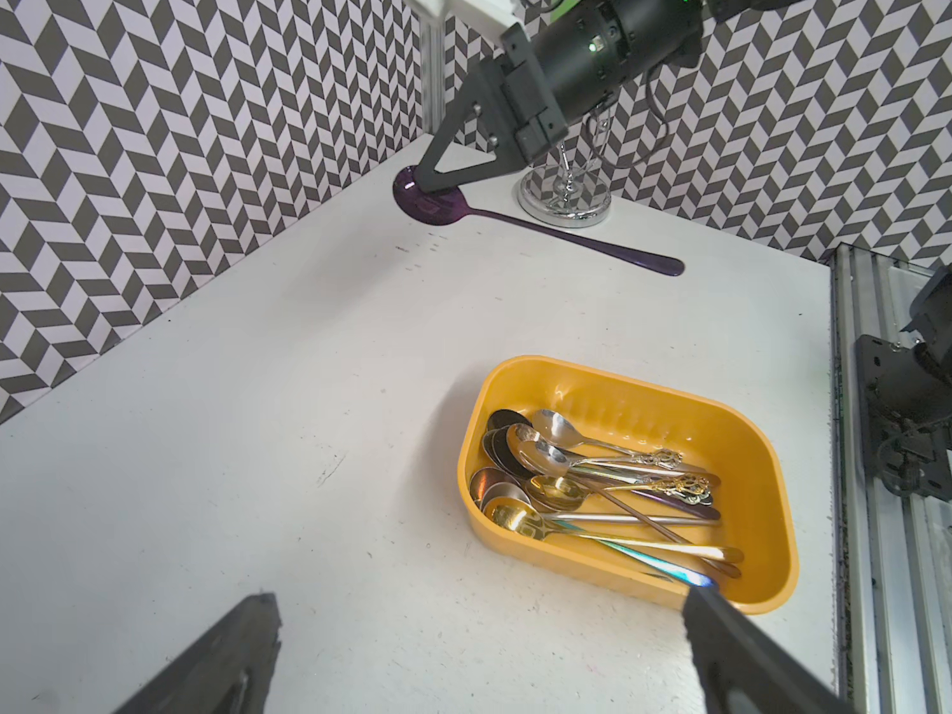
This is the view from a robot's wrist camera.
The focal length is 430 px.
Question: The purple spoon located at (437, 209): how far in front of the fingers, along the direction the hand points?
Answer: 27.0 centimeters.

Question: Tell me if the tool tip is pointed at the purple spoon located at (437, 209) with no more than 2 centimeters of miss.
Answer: No

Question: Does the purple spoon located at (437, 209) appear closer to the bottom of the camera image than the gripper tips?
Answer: No.

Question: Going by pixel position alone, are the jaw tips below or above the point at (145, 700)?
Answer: Above.

